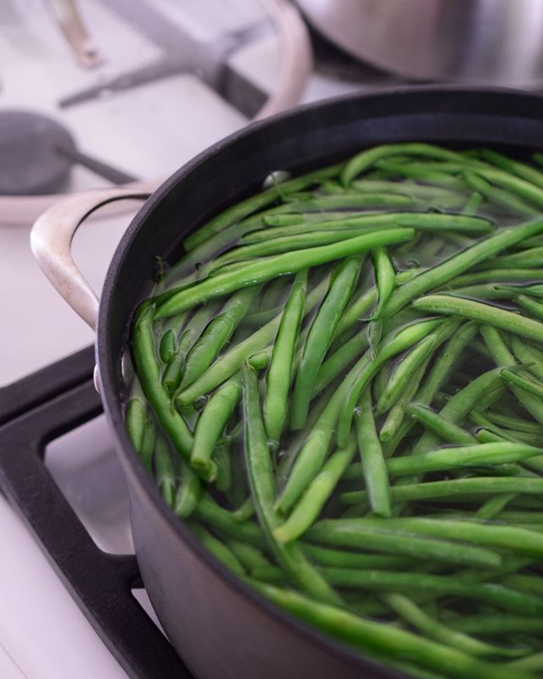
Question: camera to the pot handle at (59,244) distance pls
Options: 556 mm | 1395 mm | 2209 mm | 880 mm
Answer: 556 mm

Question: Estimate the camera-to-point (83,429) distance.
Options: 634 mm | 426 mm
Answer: 634 mm

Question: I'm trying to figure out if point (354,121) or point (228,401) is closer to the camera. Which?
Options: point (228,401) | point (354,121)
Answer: point (228,401)

